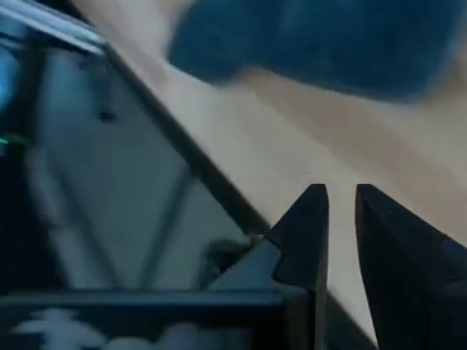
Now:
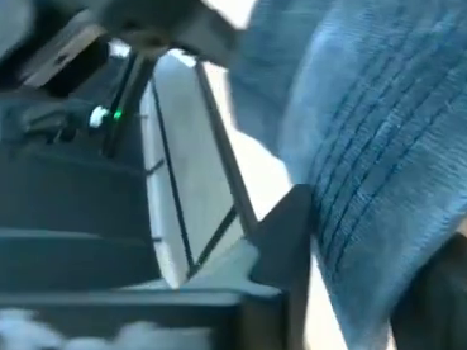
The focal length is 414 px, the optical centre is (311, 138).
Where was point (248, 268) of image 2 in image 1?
on the gripper
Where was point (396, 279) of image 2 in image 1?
moved
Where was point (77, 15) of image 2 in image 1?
moved
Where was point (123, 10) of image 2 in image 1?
moved
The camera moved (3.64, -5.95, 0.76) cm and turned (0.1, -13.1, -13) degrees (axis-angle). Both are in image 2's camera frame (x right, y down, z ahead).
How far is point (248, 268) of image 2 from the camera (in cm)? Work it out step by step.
Match in image 1: it moves with the camera, so can't triangulate
Depth ≈ 6.4 cm
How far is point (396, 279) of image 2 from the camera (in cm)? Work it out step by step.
Match in image 1: it moved, so can't triangulate
Depth ≈ 7.4 cm
